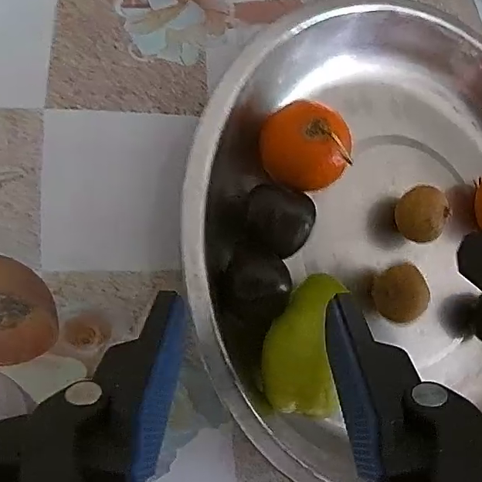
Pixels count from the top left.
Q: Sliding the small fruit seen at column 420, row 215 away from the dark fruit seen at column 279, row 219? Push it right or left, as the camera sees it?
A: right
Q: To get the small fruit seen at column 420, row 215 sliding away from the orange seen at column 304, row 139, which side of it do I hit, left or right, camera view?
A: left
